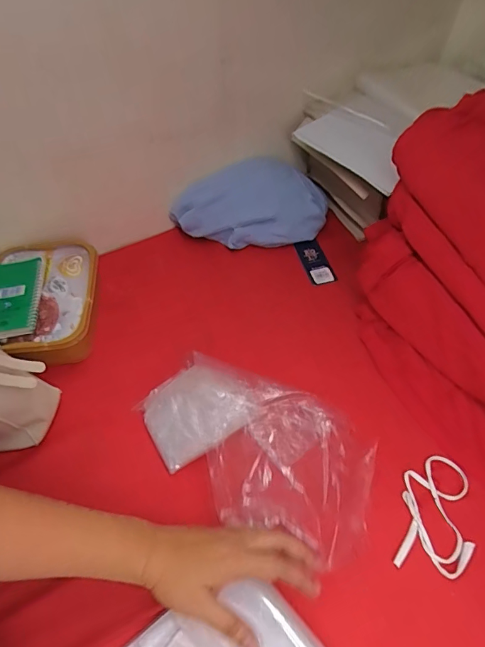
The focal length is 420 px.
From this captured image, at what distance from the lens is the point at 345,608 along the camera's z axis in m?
0.453

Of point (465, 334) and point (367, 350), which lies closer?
point (465, 334)

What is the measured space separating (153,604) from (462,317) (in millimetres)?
482

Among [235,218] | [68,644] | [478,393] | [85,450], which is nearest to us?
[68,644]

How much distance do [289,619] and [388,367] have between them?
35.7 cm

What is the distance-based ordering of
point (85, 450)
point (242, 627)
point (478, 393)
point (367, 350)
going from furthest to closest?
point (367, 350), point (85, 450), point (478, 393), point (242, 627)

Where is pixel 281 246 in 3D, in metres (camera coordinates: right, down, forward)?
(0.072, -0.143, 0.779)

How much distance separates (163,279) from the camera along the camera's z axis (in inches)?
30.15

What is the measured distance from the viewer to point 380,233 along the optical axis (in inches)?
25.01

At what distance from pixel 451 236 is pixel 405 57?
55.8cm

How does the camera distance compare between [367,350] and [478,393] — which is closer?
[478,393]

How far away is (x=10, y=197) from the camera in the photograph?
642 millimetres

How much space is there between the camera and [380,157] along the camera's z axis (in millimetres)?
698

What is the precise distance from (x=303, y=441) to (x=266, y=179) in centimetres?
48.0

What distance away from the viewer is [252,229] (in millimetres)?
772

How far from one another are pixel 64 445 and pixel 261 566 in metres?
0.317

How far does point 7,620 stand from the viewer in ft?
1.495

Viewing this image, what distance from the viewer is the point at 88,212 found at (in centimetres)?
73.9

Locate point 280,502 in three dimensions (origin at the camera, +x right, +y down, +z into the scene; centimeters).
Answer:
(4.2, 19.5, 46.0)

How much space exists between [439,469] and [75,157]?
65.2 centimetres

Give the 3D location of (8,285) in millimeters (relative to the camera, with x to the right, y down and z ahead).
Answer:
(-357, -58, 642)

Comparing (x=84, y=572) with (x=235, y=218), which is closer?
(x=84, y=572)

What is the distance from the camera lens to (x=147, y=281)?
0.758 meters
